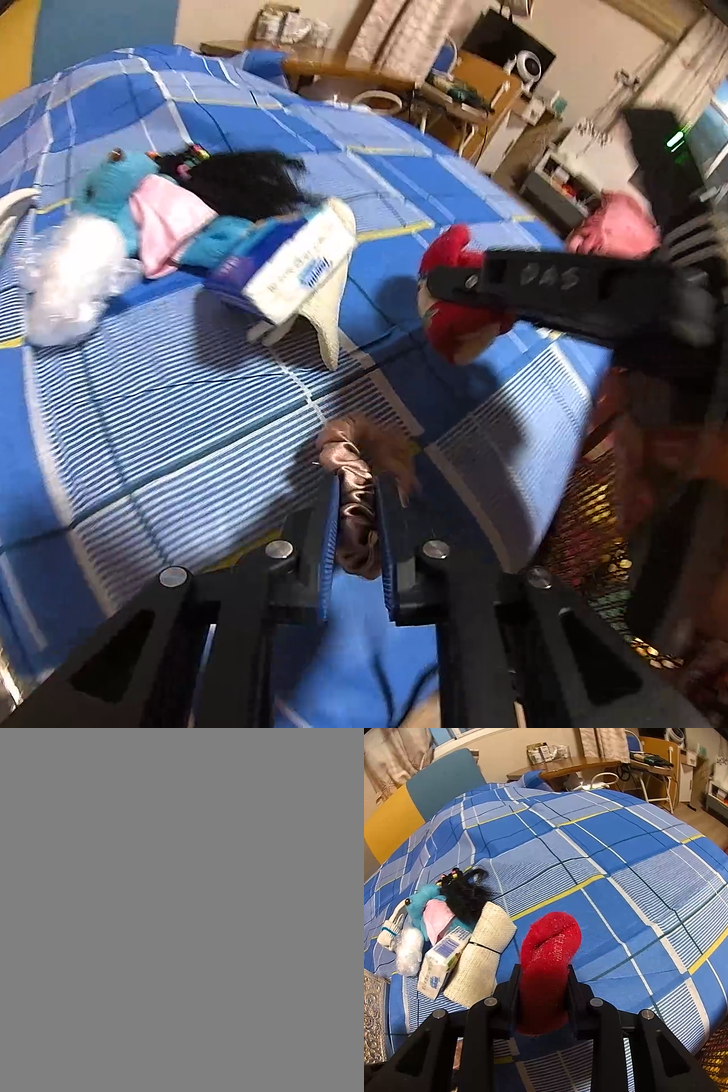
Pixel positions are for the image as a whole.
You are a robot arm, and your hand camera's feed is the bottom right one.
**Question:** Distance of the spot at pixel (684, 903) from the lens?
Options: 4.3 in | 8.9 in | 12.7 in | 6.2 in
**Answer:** 6.2 in

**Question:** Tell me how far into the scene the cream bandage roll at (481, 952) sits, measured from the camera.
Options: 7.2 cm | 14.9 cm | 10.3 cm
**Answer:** 14.9 cm

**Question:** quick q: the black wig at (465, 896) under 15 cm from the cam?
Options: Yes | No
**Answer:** No

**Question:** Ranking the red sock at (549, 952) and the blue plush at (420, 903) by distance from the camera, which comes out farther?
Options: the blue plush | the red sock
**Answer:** the blue plush

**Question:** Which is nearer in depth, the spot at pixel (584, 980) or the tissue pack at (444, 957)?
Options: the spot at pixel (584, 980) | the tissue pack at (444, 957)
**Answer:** the tissue pack at (444, 957)

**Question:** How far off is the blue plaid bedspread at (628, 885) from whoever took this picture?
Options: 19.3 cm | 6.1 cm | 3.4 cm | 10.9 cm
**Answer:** 19.3 cm

